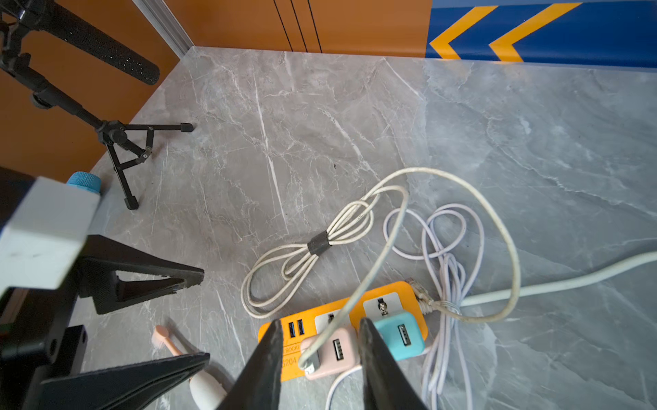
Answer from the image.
fingertips to the charging plug seen at (398,328) along approach axis: 4.9 cm
sideways alignment to the charging plug seen at (398,328): right by 5.5 cm
the orange power strip fingertip range: 15.0 cm
